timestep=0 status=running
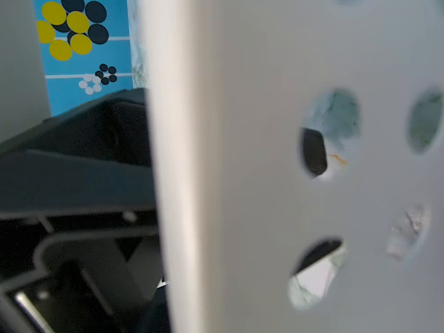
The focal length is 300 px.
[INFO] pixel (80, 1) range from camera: 440 millimeters
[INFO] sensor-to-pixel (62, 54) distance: 457 millimeters
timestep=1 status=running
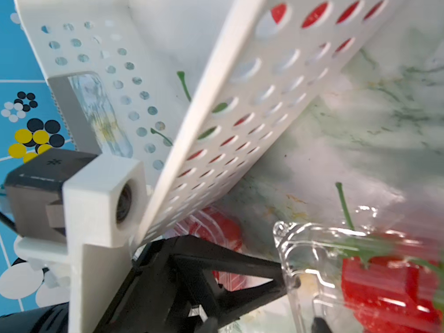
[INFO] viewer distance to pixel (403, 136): 112 millimeters
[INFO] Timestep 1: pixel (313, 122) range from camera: 144 millimeters
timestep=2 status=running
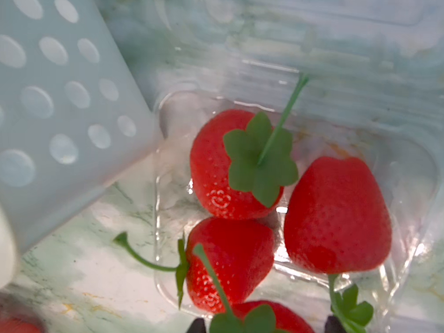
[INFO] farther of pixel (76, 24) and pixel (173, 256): Pixel (173, 256)
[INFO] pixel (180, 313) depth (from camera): 181 millimeters
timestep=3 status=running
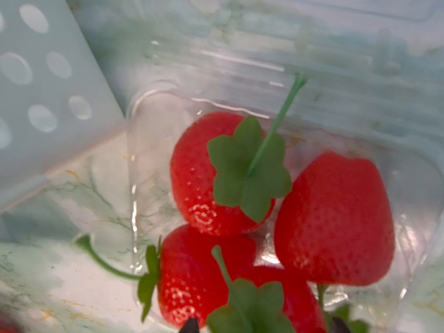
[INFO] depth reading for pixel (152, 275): 114 millimeters
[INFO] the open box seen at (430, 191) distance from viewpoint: 102 millimeters
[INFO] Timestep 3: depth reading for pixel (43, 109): 96 millimeters
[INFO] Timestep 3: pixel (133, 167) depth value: 142 millimeters
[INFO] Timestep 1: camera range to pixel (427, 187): 110 millimeters
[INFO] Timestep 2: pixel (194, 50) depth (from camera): 127 millimeters
